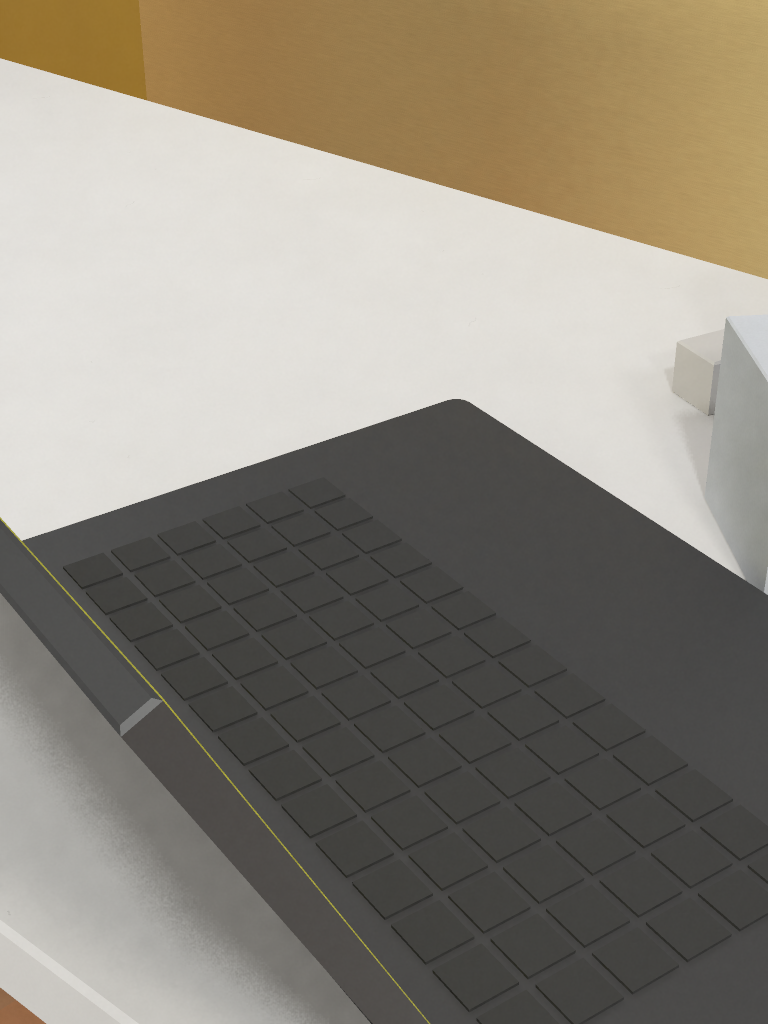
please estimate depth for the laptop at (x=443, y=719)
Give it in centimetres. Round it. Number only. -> 50
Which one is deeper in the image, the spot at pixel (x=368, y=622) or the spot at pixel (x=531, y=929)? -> spot at pixel (x=368, y=622)
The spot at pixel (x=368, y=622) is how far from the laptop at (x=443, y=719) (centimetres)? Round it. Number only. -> 6
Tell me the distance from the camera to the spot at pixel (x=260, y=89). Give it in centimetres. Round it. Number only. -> 148
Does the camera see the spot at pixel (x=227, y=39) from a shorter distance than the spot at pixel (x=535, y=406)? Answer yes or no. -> No.
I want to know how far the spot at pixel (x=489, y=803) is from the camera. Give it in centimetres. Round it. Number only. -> 47
